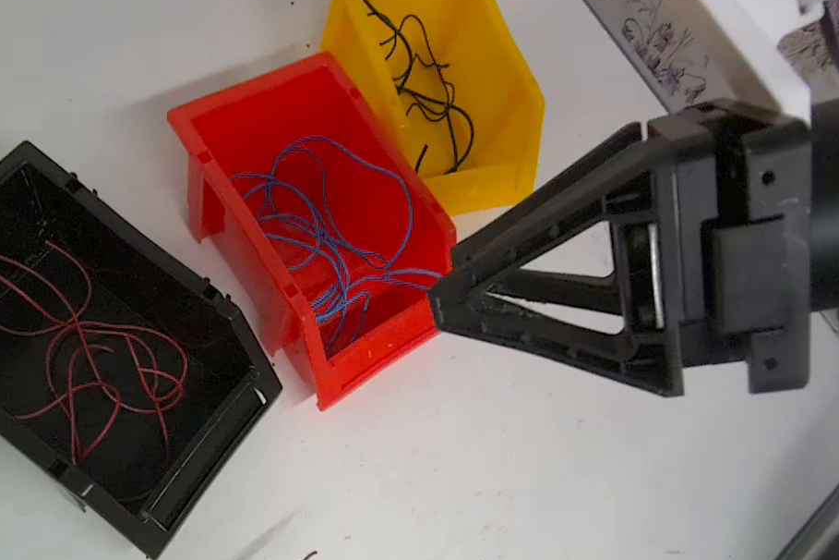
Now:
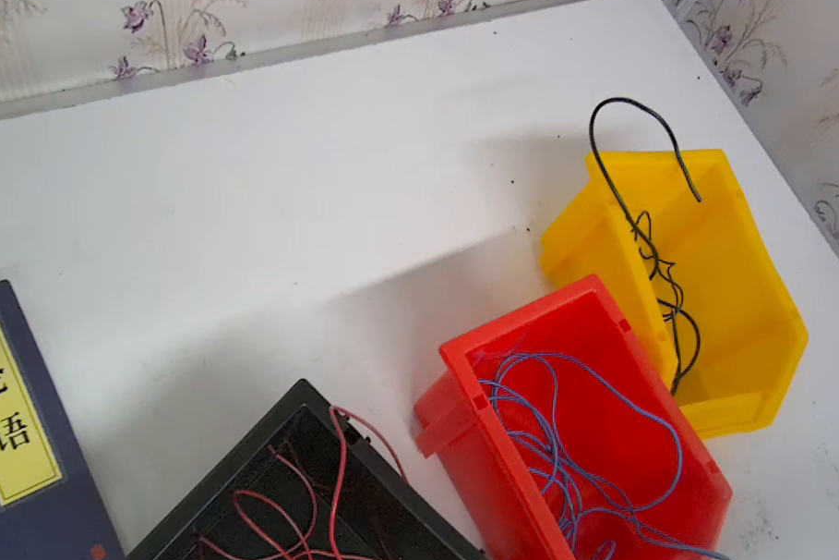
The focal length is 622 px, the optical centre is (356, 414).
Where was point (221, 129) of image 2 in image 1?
out of view
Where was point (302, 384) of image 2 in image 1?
[25, 147]
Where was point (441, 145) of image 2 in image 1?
out of view
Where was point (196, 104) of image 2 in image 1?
out of view
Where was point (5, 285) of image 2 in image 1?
out of view
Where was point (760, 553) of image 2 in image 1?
hidden
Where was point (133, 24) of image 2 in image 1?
out of view
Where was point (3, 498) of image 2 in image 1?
out of view
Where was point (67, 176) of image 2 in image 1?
out of view
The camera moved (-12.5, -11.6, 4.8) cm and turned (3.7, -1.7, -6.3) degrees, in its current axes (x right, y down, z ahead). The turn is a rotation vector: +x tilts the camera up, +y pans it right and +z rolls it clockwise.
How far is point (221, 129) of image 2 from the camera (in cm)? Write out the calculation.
Match in image 1: out of view, so can't triangulate
Estimated depth ~ 42.1 cm
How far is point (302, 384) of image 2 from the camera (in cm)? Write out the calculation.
Match in image 1: (25, 147)
Lens distortion: small, but non-square pixels can throw off triangulation
Estimated depth ~ 29.3 cm
